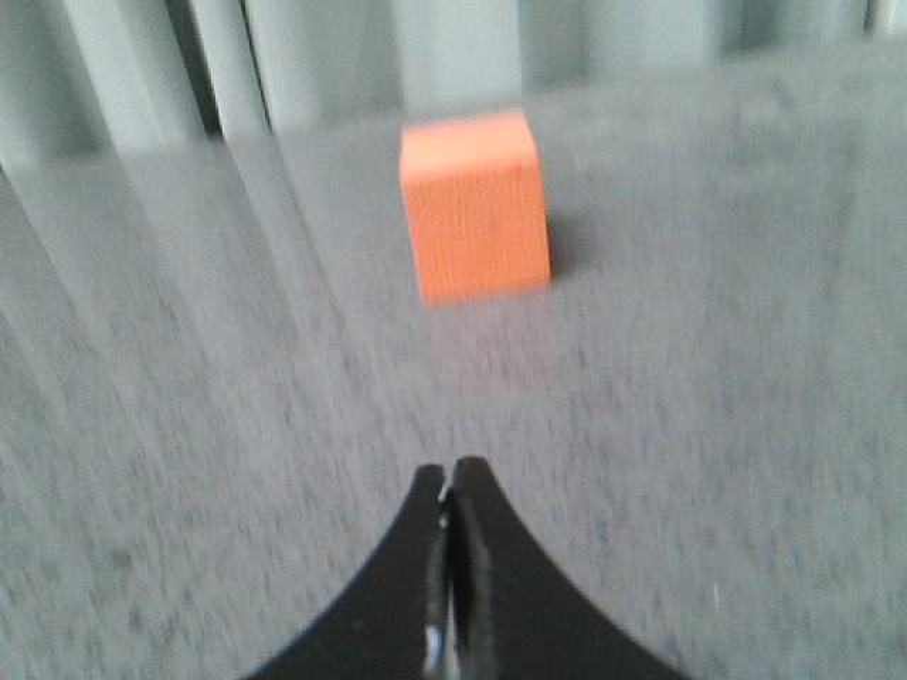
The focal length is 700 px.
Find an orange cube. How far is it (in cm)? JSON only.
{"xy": [475, 204], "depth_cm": 30.1}
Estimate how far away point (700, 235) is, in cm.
34.1
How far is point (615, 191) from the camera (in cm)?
40.9
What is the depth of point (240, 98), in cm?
62.4
